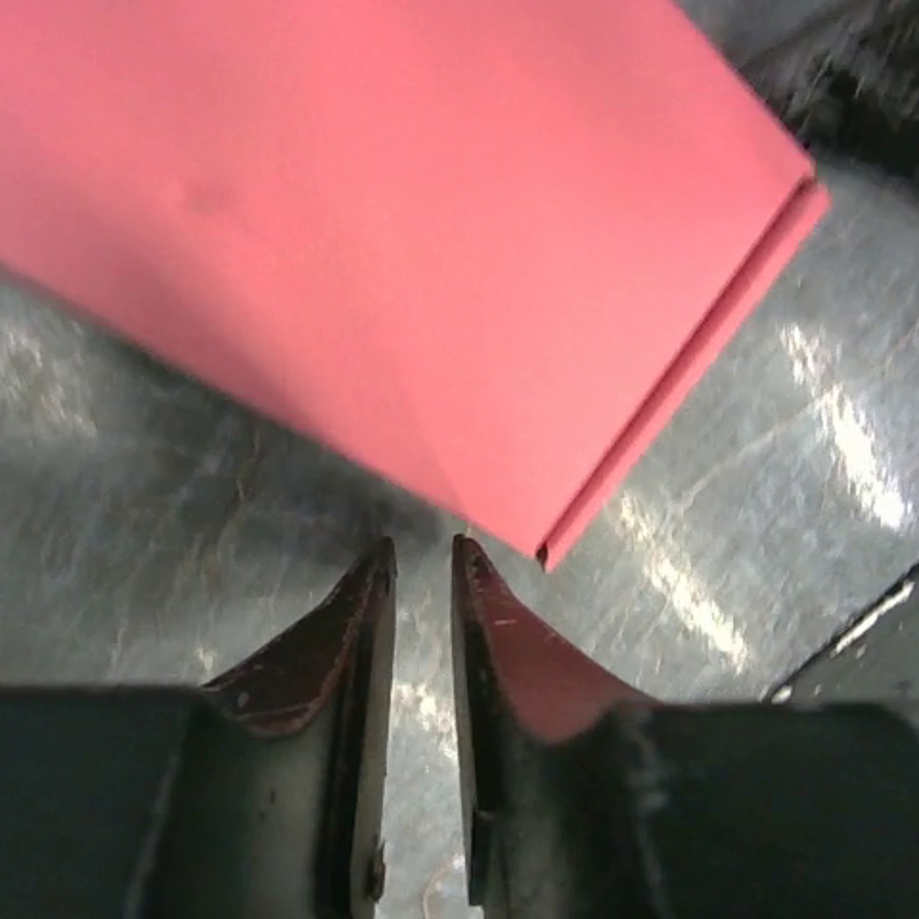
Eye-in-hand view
<question>Work out how far the gripper fingertips are from the box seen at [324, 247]. Tell me briefly.</question>
<answer>Close to 0.069 meters.</answer>
